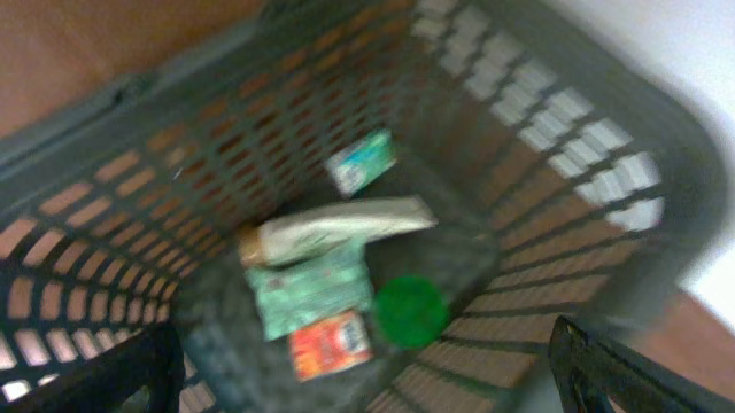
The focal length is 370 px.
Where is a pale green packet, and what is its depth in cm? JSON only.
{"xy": [304, 293], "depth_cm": 40.3}
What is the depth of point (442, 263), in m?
0.450
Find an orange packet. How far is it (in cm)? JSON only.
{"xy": [330, 345], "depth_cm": 39.1}
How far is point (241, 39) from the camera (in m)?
0.247
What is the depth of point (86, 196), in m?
0.251
